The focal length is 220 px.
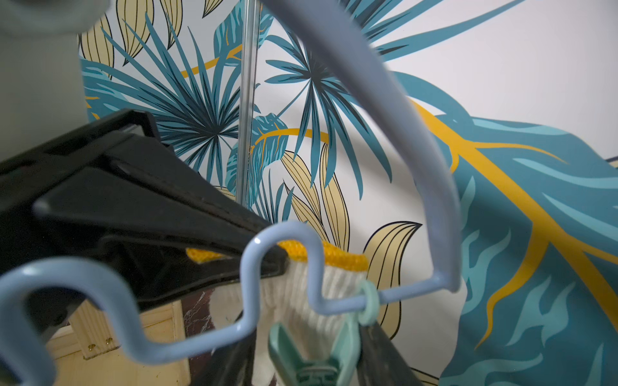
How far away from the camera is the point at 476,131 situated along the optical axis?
20.5 centimetres

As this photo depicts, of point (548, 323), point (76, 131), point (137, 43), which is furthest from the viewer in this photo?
point (137, 43)

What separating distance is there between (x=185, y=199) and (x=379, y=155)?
26.2 cm

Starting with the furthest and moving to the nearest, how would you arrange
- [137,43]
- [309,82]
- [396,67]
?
[137,43]
[309,82]
[396,67]

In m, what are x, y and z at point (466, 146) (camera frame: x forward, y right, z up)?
(0.212, 0.159, 0.039)

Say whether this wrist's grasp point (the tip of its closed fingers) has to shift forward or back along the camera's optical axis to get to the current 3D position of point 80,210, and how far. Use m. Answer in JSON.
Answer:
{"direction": "back", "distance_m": 0.028}

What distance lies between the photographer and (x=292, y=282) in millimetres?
99

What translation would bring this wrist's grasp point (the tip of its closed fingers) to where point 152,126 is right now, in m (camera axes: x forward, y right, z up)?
(0.027, -0.086, 0.084)

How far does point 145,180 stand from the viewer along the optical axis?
0.085 metres

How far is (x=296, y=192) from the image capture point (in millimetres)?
483

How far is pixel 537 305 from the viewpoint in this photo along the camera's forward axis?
0.581ft

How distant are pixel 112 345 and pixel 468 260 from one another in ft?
1.790

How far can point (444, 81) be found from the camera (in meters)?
0.224

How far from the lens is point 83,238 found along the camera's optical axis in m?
0.073

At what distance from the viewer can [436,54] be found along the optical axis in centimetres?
23.0

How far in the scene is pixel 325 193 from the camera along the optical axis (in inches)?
15.69

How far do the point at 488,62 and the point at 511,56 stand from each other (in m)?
0.016

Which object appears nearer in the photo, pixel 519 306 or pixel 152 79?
pixel 519 306

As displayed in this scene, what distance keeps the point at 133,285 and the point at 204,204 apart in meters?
0.049

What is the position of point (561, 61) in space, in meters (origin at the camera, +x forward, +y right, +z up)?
(0.159, 0.189, 0.088)

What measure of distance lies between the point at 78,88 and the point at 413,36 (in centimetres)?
29.8

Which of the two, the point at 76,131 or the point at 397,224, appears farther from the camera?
the point at 397,224

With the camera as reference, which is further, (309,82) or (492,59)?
(309,82)

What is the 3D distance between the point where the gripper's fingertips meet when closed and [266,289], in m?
0.023

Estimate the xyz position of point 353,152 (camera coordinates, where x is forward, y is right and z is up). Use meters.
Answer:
(0.336, 0.076, 0.053)

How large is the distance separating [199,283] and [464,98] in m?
0.262

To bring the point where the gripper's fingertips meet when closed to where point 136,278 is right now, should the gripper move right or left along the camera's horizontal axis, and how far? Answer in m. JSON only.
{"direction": "left", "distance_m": 0.075}
